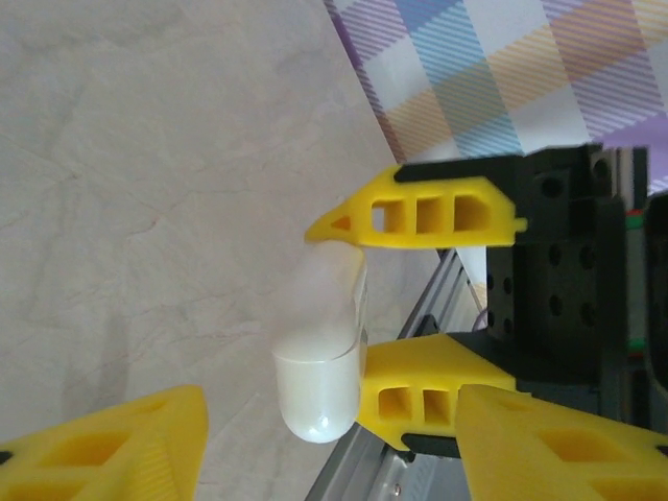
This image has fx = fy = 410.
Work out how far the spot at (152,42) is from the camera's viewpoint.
32.2cm.
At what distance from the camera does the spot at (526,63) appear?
58.8cm.
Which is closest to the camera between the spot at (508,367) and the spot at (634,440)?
The spot at (634,440).
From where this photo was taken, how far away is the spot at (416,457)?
45.0cm.
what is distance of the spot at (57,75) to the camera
25.4cm.
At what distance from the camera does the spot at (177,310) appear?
27.4cm.
